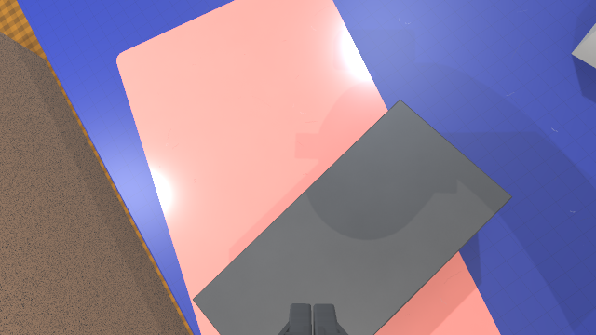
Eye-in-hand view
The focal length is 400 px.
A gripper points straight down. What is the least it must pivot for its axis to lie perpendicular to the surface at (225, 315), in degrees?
0 degrees.

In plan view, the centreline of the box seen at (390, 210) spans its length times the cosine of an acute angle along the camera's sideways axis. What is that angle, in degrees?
43 degrees.

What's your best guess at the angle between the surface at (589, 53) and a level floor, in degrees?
90 degrees.

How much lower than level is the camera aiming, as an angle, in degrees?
75 degrees.

